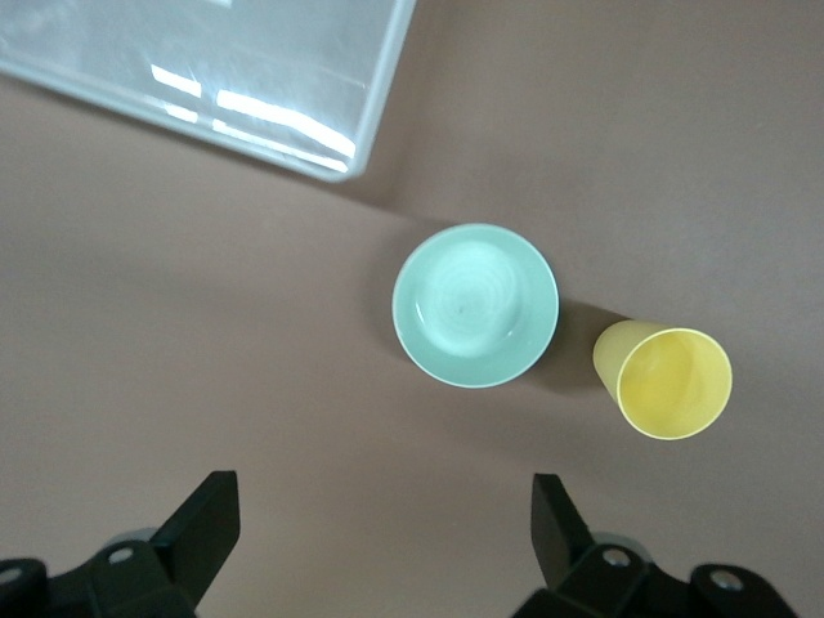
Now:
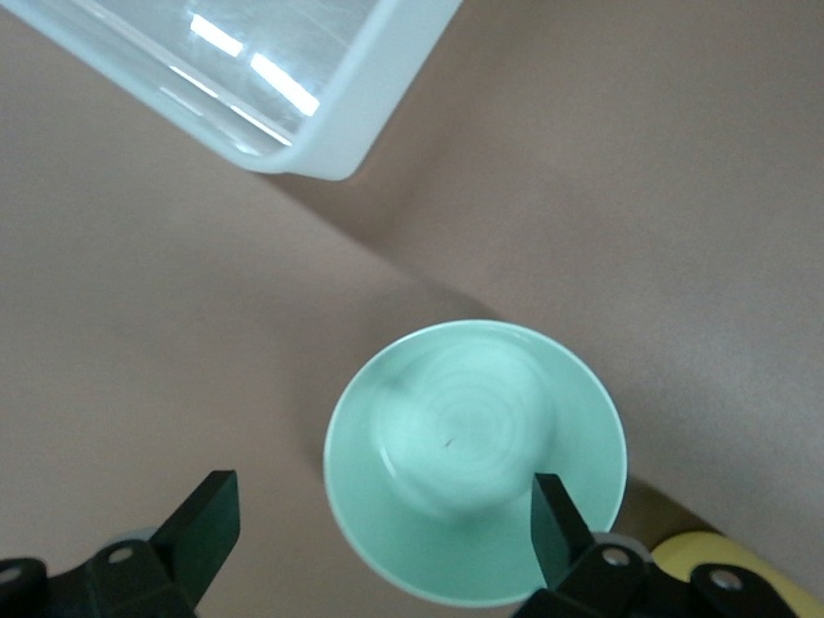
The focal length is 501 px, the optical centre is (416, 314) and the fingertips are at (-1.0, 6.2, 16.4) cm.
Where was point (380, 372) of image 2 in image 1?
[411, 279]
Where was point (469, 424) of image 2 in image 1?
[470, 296]
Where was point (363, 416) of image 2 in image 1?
[409, 307]
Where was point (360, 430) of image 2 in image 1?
[409, 315]
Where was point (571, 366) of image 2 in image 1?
[516, 242]
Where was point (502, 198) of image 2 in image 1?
[454, 159]
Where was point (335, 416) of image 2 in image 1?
[394, 309]
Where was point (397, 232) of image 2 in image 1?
[398, 196]
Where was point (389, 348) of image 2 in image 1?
[410, 262]
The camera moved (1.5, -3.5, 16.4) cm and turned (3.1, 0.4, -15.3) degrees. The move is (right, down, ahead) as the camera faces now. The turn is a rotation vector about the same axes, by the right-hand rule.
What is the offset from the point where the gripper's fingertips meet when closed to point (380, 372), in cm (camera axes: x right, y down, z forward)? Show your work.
In image 1: (411, 279)
Lens distortion: small
Without the rotation = (411, 279) rotated by (-3.1, -0.4, 15.3) degrees = (413, 305)
Parallax in y = 305 - 372 = -67 px
Pixels from centre = 305 - 314 = -9 px
Depth = (focal length × move down - pixels from centre × move ahead) / parallax = (501 × (-3.5) - (-9) × 16.4) / (-67) = (-1753.5 - (-147.6)) / (-67) = -1605.9 / (-67) = 24.0 cm
Right of the camera = (x - centre x) × depth / focal length = (380 - 416) × 24.0 / 501 = -1.7 cm
Down from the camera = (y - centre y) × depth / focal length = (372 - 314) × 24.0 / 501 = 2.8 cm
Offset = (right, down, depth) - fingertips = (-1.7, 2.8, 24.0) - (-1.0, 6.2, 16.4) = (-0.7, -3.4, 7.6) cm
Between the fingers? no
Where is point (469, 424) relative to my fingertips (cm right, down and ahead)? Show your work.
In image 1: (470, 296)
Lens distortion: small
Without the rotation = (470, 296) rotated by (-3.1, -0.4, 15.3) degrees = (466, 337)
Parallax in y = 337 - 424 = -87 px
Pixels from centre = 337 - 314 = 23 px
Depth = (focal length × move down - pixels from centre × move ahead) / parallax = (501 × (-3.5) - 23 × 16.4) / (-87) = (-1753.5 - 377.2) / (-87) = -2130.7 / (-87) = 24.5 cm
Right of the camera = (x - centre x) × depth / focal length = (469 - 416) × 24.5 / 501 = 2.6 cm
Down from the camera = (y - centre y) × depth / focal length = (424 - 314) × 24.5 / 501 = 5.4 cm
Offset = (right, down, depth) - fingertips = (2.6, 5.4, 24.5) - (-1.0, 6.2, 16.4) = (3.6, -0.8, 8.1) cm
Between the fingers? no
